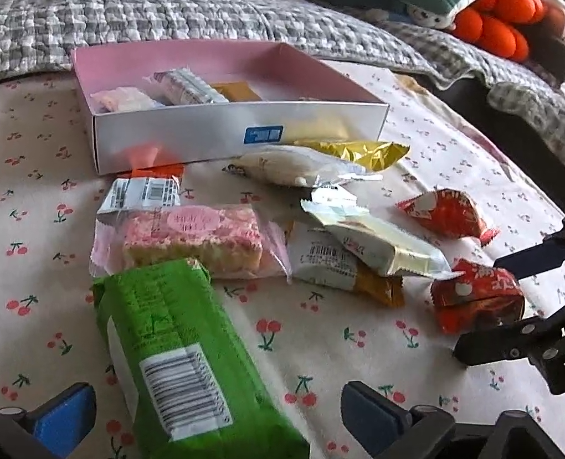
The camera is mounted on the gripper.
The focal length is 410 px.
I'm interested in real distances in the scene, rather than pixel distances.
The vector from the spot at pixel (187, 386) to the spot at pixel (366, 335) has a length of 10.9 cm.
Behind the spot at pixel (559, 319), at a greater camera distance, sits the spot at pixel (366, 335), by 4.9 cm.
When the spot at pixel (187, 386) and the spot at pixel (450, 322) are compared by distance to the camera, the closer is the spot at pixel (187, 386).
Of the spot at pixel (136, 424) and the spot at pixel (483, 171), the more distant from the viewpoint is the spot at pixel (483, 171).
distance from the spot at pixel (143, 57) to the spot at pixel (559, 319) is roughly 42.3 cm
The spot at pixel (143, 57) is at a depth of 39.5 cm.
